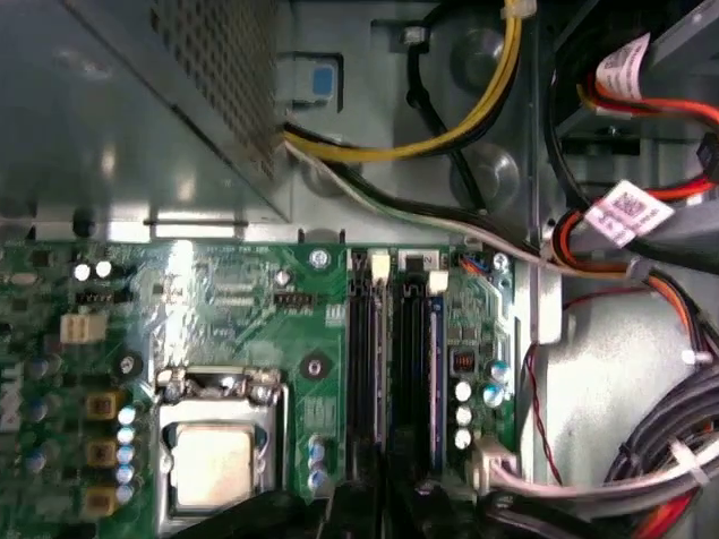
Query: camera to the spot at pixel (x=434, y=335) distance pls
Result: 163 millimeters
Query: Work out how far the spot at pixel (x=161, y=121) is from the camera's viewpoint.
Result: 72 millimeters
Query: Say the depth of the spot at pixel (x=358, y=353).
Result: 176 millimeters
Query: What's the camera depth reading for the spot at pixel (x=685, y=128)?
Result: 179 millimeters
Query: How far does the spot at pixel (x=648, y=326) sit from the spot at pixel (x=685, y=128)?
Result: 84 millimeters
